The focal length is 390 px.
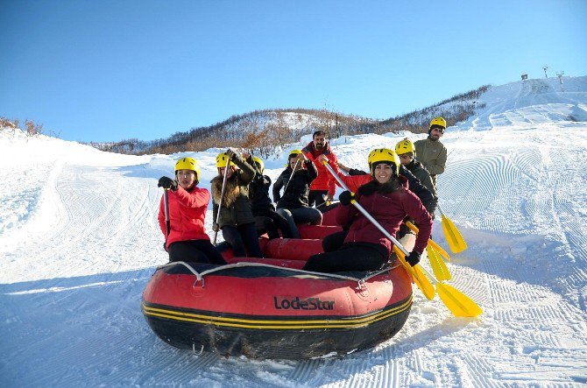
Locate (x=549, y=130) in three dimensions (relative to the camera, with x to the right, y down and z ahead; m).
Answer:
(12.22, -3.05, 18.77)

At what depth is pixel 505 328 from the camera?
402 centimetres

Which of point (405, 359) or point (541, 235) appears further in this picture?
point (541, 235)

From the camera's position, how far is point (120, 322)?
14.9ft

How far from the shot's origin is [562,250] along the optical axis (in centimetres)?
584

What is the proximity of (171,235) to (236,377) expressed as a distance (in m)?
1.81

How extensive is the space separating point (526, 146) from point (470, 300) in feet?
36.2

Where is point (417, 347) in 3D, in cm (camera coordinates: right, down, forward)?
(120, 148, 381)

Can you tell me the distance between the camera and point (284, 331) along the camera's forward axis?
341cm

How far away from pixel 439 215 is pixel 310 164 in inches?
145

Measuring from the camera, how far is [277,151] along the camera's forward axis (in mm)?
22969

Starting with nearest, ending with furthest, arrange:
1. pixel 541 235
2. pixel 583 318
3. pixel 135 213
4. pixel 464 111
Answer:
pixel 583 318 < pixel 541 235 < pixel 135 213 < pixel 464 111

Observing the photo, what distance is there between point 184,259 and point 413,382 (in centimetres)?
260

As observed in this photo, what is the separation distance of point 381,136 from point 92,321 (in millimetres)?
21678

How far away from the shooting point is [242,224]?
5453 millimetres

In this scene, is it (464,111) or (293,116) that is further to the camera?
(293,116)

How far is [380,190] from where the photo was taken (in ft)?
14.6

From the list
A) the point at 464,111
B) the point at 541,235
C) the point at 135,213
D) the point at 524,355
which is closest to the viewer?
the point at 524,355

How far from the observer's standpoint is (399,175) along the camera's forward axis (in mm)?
4625

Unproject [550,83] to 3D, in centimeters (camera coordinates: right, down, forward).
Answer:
(3764, -1616, 5759)

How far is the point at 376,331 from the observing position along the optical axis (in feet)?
12.4

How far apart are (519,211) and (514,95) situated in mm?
54163
